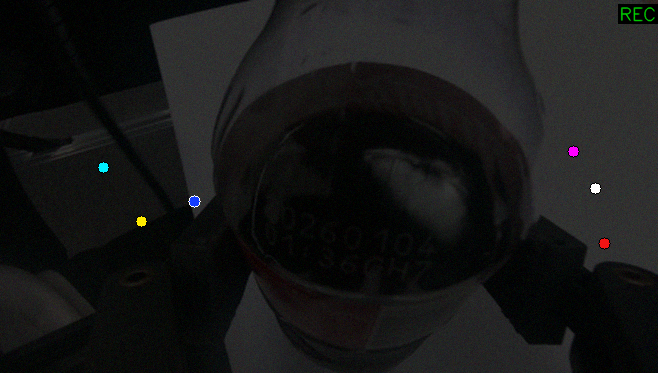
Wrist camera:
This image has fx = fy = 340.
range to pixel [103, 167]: 111 cm
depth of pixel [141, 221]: 98 cm
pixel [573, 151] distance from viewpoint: 24 cm
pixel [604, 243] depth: 19 cm
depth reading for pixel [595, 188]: 22 cm
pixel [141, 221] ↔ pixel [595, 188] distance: 106 cm
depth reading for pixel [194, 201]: 23 cm
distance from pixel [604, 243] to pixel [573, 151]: 7 cm
